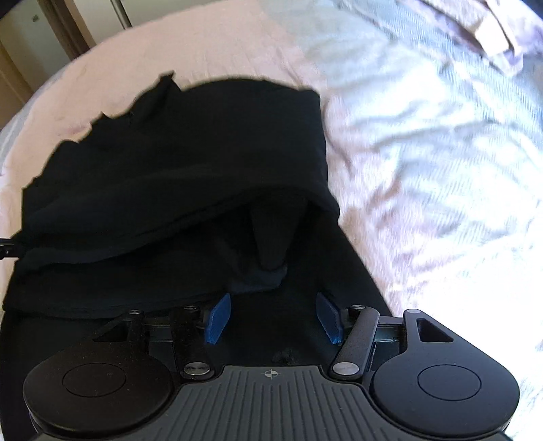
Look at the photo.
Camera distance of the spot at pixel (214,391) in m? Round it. 0.05 m
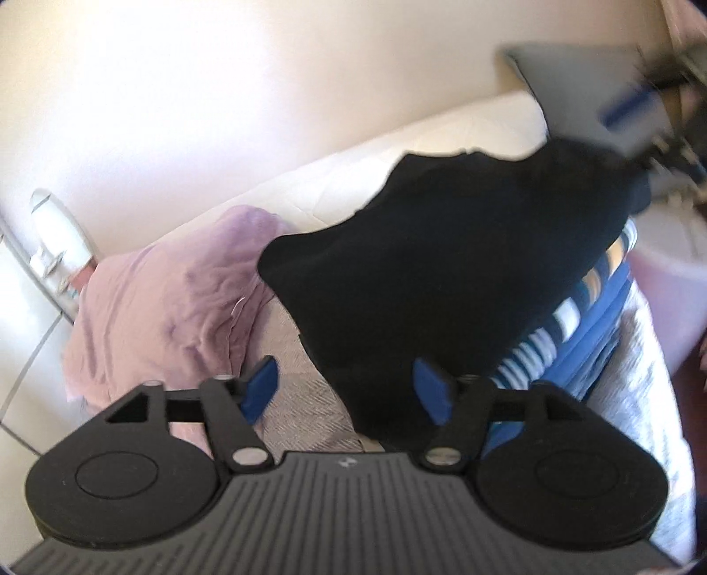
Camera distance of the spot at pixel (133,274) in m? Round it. 0.62 m
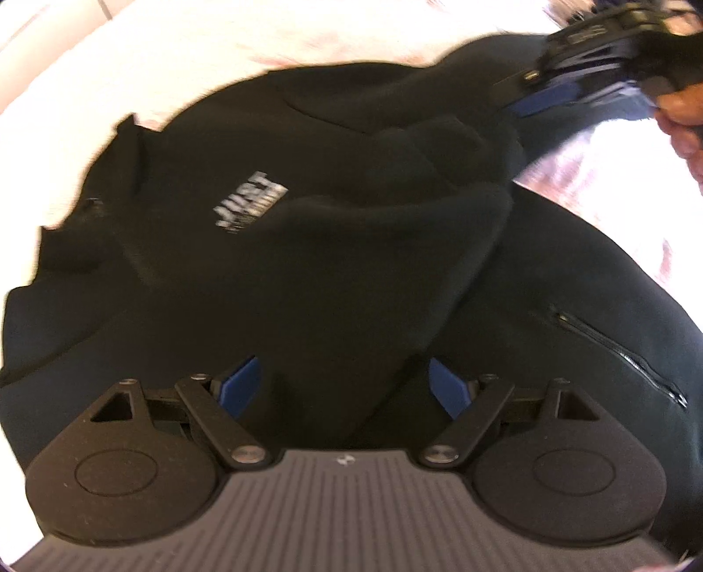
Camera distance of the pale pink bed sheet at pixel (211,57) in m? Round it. 0.27 m
